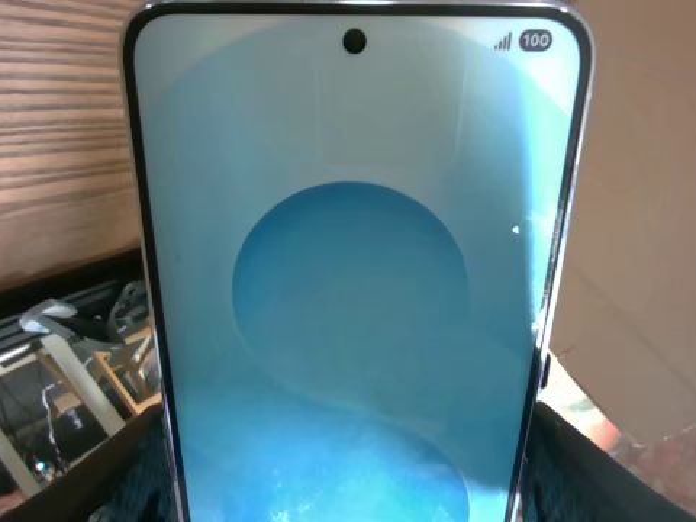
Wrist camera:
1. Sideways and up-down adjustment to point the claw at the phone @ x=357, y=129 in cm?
Roughly 0.2cm right and 5.8cm up.
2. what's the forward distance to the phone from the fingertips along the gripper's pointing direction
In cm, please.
Approx. 0.6cm.
